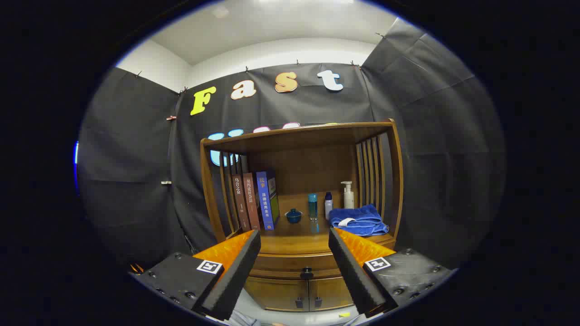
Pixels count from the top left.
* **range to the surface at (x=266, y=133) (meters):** 0.355
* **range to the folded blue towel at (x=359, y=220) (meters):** 0.399
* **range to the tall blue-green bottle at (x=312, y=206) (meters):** 0.601
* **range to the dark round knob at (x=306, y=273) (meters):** 0.319
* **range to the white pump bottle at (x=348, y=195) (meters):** 0.585
